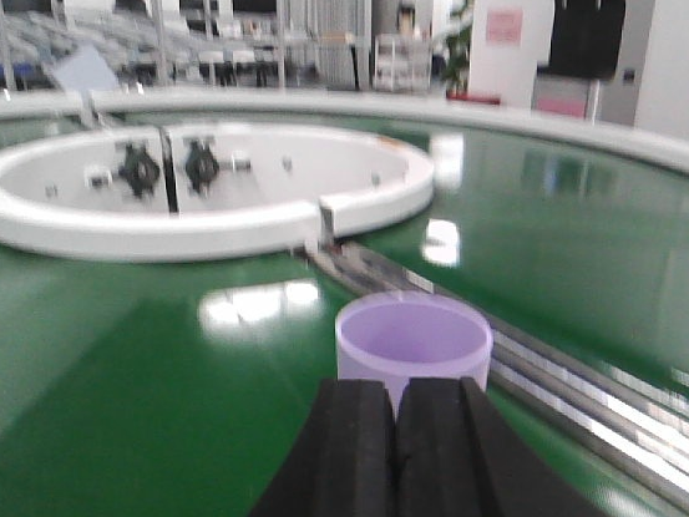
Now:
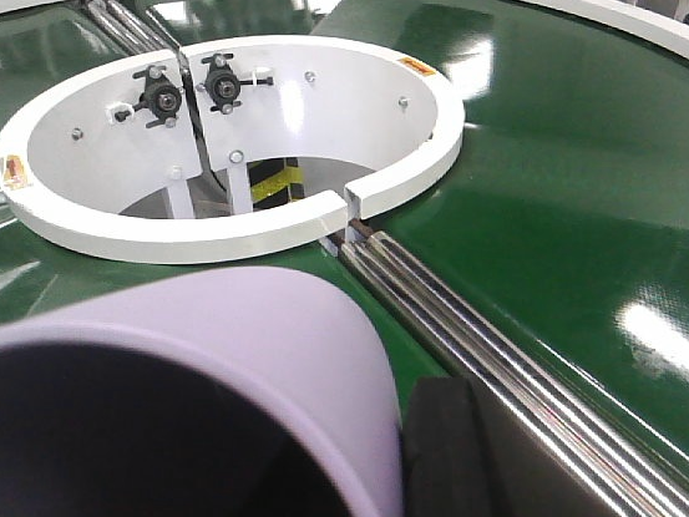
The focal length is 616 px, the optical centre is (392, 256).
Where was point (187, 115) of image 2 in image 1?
[164, 192]
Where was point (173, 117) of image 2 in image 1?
[149, 191]
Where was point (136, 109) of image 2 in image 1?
[114, 177]
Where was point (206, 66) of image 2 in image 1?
[188, 150]
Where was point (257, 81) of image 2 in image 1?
[236, 166]
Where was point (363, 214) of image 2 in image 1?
[336, 230]
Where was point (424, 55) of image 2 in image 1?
hidden
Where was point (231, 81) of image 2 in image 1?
[210, 161]
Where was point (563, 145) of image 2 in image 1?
[530, 202]
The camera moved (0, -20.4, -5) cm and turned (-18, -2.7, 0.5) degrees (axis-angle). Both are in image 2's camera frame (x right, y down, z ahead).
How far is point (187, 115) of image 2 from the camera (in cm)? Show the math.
In image 1: (164, 192)
Lens distortion: small
With the camera's turn undone = (164, 192) rotated by (18, 2.7, -0.5) degrees = (177, -12)
Disparity in y = -12 - 115 = -127 px
Pixels from centre = -12 - 256 = -268 px
Depth = (focal length * move down - pixels from centre * move ahead) / disparity = (616 * (-20.4) - (-268) * (-5)) / (-127) = (-12566.4 - 1340) / (-127) = -13906.4 / (-127) = 109.5 cm
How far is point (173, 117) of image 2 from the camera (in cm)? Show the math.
In image 1: (149, 191)
Lens distortion: small
With the camera's turn undone = (149, 191) rotated by (18, 2.7, -0.5) degrees = (161, -13)
Disparity in y = -13 - 117 = -130 px
Pixels from centre = -13 - 256 = -269 px
Depth = (focal length * move down - pixels from centre * move ahead) / disparity = (616 * (-20.4) - (-269) * (-5)) / (-130) = (-12566.4 - 1345) / (-130) = -13911.4 / (-130) = 107.0 cm
